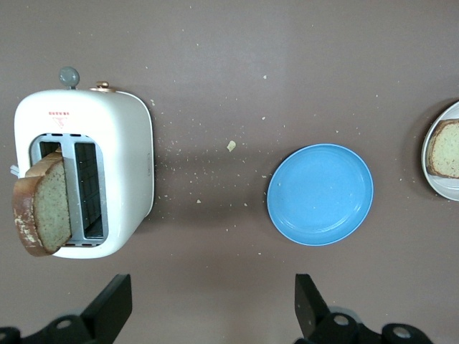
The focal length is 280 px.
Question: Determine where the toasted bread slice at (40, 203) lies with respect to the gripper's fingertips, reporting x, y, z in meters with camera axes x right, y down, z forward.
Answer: [-0.196, -0.031, 0.132]

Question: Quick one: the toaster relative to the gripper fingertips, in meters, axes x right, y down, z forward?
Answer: [-0.148, -0.121, 0.165]

